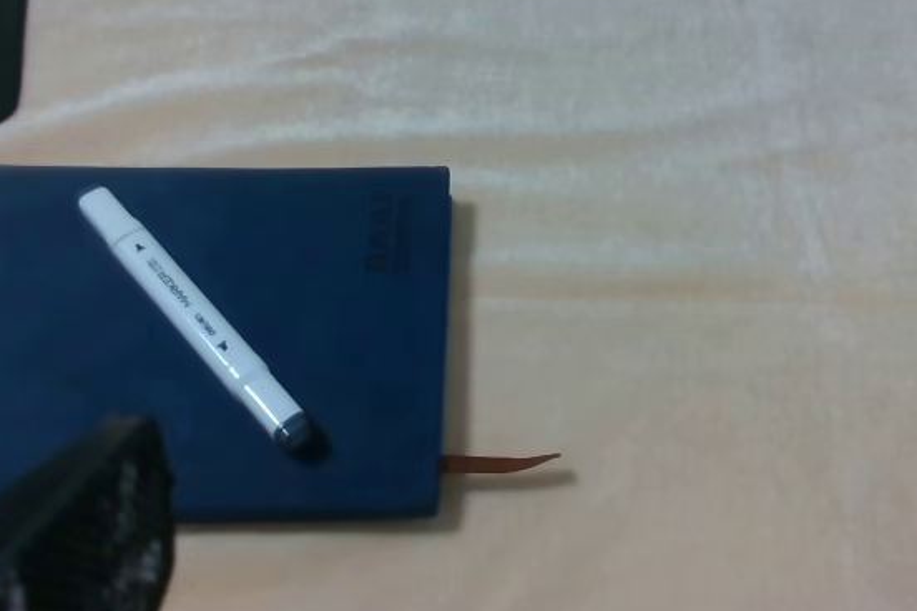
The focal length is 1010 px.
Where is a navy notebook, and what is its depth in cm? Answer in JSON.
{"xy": [324, 263], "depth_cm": 41.6}
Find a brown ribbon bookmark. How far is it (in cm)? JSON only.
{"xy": [454, 465], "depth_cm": 37.2}
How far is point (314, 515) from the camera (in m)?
0.359
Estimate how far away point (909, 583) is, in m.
0.355
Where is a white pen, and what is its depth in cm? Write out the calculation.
Pixel: (158, 274)
Opposite edges: (179, 331), (210, 304)
Apparent span = sqrt((210 - 179)**2 + (331 - 304)**2) = 41 px
Physical span ~ 1.5 cm
Distance = focal length * physical span / apparent span = 1010 * 1.5 / 41 = 37.0 cm
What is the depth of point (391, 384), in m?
0.385
